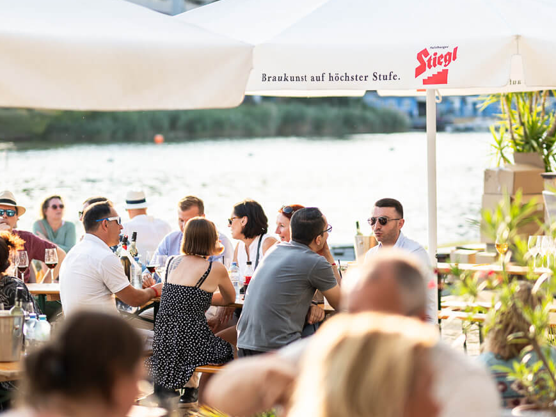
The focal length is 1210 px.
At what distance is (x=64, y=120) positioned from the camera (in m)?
78.7

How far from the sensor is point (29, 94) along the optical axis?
3.67 metres

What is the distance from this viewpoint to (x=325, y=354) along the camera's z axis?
7.05 ft

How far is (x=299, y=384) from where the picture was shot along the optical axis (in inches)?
87.7

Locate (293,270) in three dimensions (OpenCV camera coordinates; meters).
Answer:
(0.09, 0.33, 6.51)

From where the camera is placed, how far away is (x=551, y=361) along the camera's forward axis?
3853 mm

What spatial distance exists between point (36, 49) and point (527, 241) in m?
1.67

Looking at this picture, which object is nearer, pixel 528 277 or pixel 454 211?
pixel 528 277

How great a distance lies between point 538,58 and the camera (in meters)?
6.83

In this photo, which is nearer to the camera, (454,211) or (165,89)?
(165,89)

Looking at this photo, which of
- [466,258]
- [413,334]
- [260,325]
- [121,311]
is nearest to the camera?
[413,334]

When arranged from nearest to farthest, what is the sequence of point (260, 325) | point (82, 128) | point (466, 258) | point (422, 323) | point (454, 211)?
point (422, 323), point (260, 325), point (466, 258), point (454, 211), point (82, 128)

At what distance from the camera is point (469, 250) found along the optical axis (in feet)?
33.4

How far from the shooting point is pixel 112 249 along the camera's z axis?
8142 mm

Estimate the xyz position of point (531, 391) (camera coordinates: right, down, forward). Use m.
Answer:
(0.82, 0.59, 3.91)

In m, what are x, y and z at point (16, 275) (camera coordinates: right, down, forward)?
(-1.82, 0.47, 8.36)

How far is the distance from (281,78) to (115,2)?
2615 mm

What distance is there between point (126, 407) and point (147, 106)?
5.54 ft

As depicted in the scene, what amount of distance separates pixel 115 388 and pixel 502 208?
5.28 ft

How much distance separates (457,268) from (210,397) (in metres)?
1.12

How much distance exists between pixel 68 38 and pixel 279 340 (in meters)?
3.01

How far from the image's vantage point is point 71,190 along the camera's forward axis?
37.9 meters
